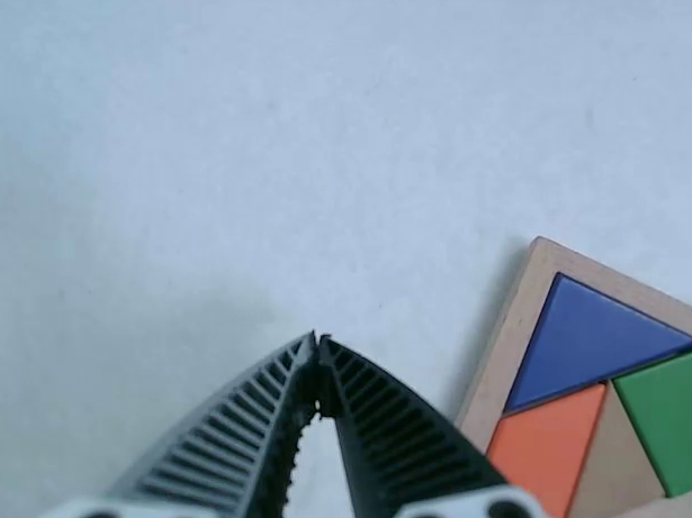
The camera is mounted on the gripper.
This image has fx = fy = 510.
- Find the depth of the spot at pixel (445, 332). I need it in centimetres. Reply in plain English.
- Depth: 16cm.
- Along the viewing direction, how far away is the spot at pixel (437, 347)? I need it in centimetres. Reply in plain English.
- The camera is 16cm from the spot at pixel (437, 347).
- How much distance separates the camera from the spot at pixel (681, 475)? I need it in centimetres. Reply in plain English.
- Close to 14cm.
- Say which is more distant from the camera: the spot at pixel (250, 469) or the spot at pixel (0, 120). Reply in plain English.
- I'd go with the spot at pixel (0, 120).
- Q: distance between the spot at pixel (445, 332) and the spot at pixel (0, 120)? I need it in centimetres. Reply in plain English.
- Straight line: 17cm.
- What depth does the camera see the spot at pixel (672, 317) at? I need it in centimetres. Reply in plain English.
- It's about 16cm away.
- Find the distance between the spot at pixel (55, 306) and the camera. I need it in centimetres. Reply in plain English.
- Roughly 16cm from the viewpoint.
